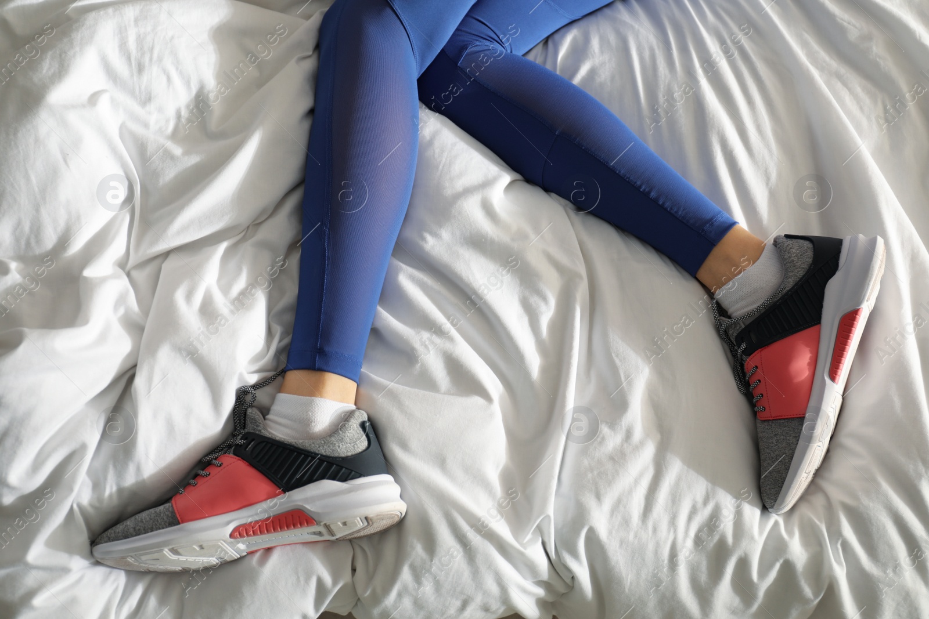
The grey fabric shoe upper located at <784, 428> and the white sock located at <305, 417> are 16.2 inches apart.
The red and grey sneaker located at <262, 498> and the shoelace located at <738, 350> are 17.5 inches apart.
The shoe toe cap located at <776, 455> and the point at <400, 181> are 16.1 inches apart.
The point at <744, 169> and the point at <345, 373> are 17.6 inches apart.
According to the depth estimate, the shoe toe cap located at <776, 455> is 23.8 inches from the camera.
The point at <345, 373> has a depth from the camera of 24.3 inches.
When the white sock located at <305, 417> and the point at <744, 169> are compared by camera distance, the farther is the point at <744, 169>.
